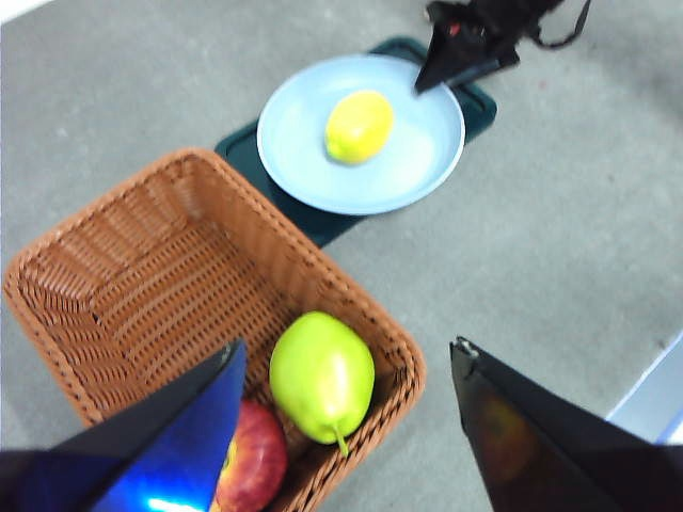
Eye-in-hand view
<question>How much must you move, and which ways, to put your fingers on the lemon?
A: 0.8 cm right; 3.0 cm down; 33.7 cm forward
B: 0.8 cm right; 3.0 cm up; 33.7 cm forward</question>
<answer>B</answer>
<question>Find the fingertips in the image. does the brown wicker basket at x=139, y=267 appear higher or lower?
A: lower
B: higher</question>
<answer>B</answer>
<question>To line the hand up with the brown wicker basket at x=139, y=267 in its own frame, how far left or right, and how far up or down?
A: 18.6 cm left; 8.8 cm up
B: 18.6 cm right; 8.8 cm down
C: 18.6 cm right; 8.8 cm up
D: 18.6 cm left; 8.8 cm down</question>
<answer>D</answer>
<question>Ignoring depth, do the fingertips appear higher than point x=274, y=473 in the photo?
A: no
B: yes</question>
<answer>B</answer>
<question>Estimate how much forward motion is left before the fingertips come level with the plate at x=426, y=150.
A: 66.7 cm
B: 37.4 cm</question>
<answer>B</answer>
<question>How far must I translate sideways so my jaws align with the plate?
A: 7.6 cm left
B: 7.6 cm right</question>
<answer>B</answer>
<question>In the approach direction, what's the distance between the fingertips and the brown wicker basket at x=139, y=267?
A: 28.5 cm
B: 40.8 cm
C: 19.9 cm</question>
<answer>A</answer>
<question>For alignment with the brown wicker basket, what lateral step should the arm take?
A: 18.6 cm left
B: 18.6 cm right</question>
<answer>A</answer>
